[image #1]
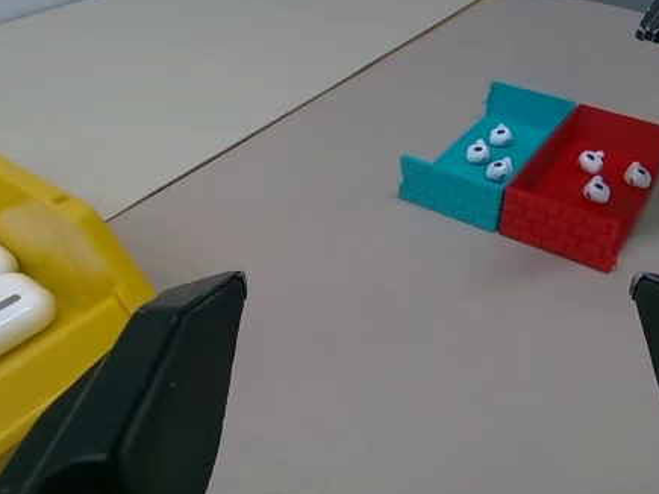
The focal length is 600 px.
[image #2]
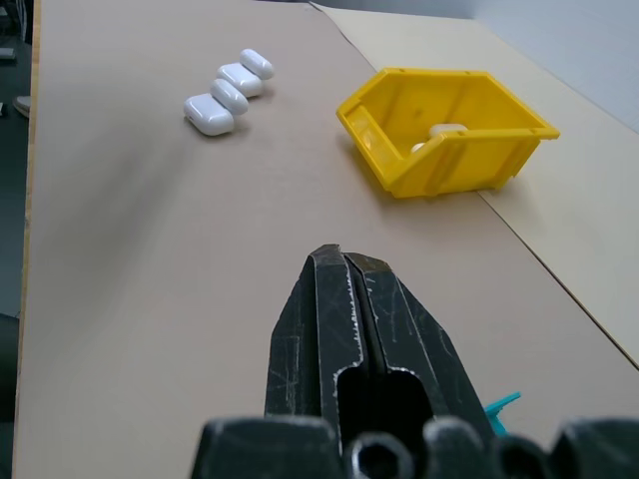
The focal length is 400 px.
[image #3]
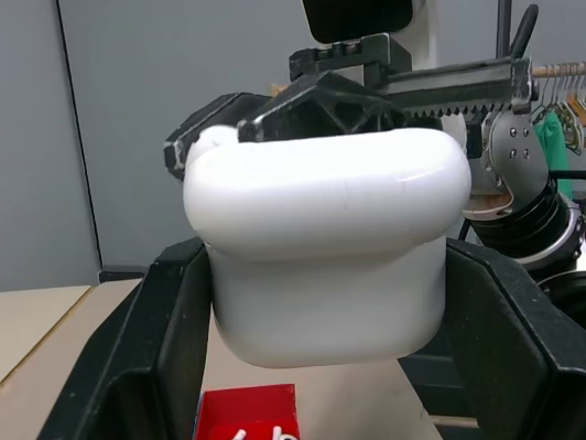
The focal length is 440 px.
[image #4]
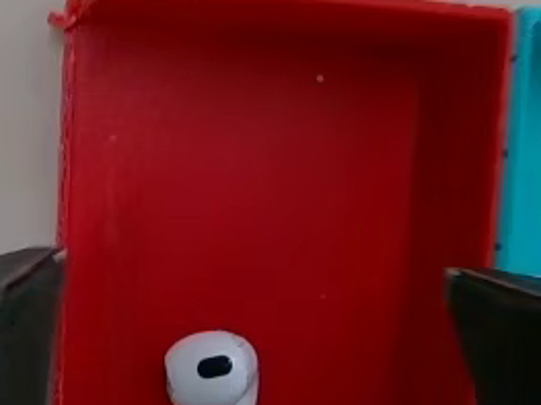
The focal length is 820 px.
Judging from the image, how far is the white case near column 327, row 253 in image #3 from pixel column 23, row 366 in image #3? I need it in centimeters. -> 51.4 cm
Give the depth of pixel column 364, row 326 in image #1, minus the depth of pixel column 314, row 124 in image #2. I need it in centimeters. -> -11.0 cm
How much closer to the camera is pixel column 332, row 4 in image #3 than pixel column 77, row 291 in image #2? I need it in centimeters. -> 8.2 cm
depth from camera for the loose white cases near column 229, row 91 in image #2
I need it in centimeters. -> 35.9 cm
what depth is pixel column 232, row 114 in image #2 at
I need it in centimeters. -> 36.1 cm
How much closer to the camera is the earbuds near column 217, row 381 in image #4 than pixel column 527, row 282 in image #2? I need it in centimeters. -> 16.6 cm
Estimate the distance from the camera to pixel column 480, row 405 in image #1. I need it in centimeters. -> 25.2 cm
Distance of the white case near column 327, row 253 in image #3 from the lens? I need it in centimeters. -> 7.9 cm
